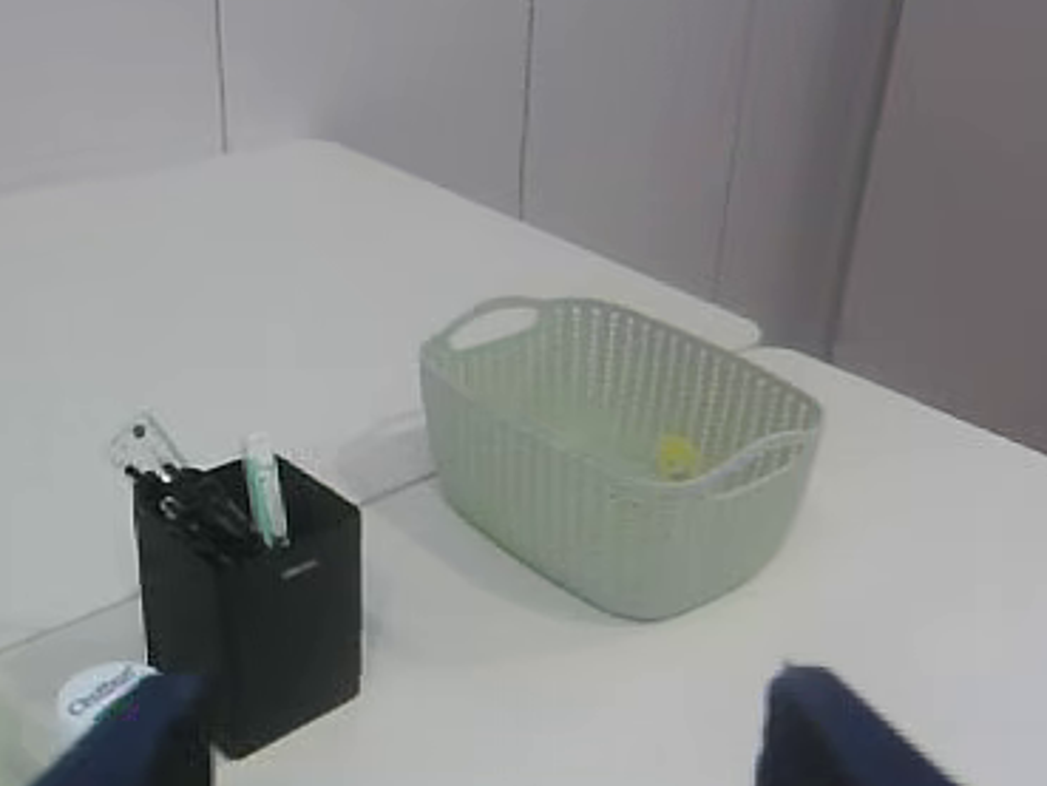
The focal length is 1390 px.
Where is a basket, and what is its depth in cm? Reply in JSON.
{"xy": [566, 469], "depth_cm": 69.0}
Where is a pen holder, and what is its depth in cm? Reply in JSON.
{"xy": [265, 625], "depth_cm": 59.4}
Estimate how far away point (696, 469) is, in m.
0.800
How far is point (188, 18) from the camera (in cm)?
127.2
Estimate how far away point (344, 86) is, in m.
1.409
